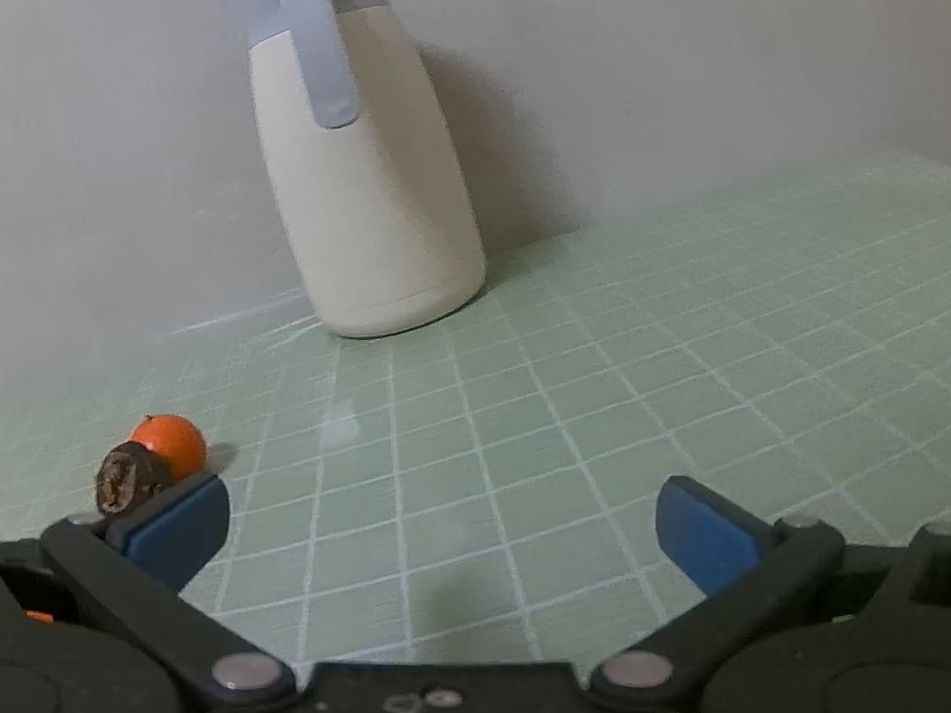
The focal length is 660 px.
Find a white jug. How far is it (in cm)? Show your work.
Location: (369, 187)
Endpoints: (265, 157), (436, 103)
Size in pixels = sqrt((436 - 265)**2 + (157 - 103)**2) = 179 px
True size ~ 11.6 cm
Distance = focal length * true size / size in pixels = 660 * 11.6 / 179 = 42.8 cm
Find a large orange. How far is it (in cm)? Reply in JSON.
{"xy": [172, 436], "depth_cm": 30.0}
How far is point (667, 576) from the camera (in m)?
0.177
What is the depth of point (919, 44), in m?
0.500
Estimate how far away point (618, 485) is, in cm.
22.5
